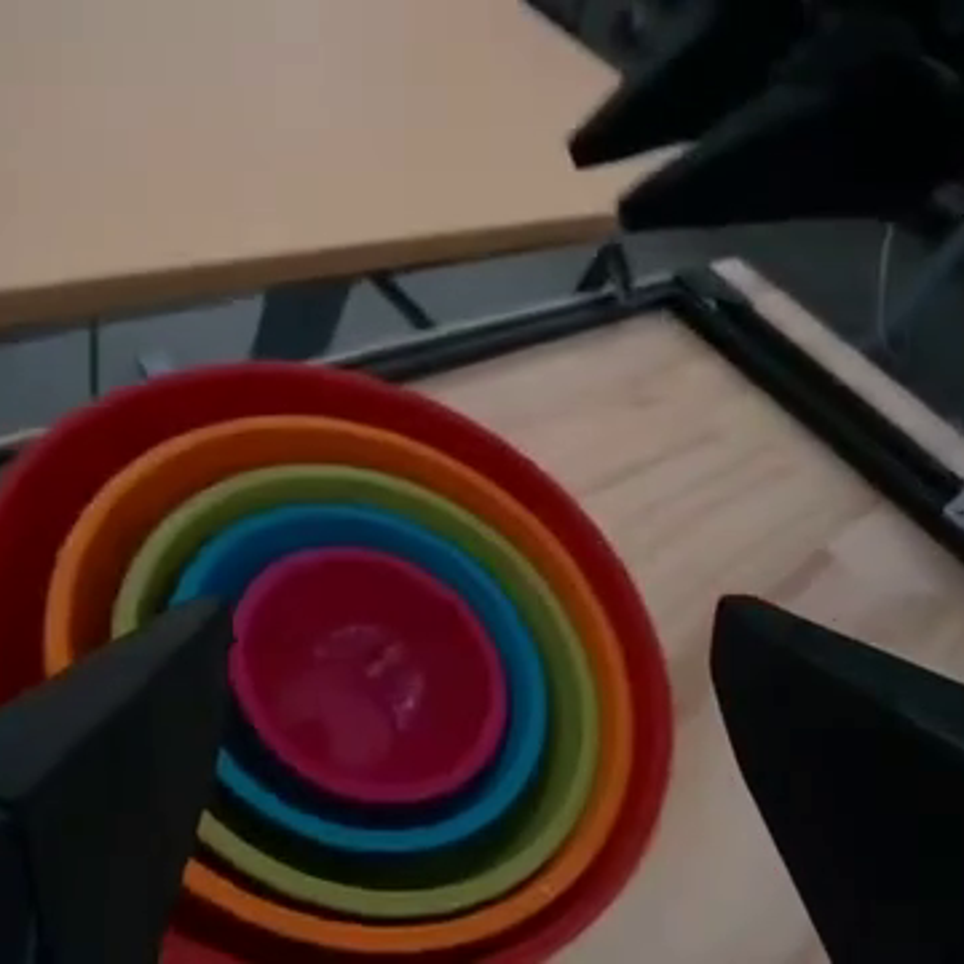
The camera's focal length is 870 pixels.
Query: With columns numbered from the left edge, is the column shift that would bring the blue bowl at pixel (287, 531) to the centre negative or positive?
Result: Positive
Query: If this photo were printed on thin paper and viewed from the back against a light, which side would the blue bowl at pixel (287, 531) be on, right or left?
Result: Right
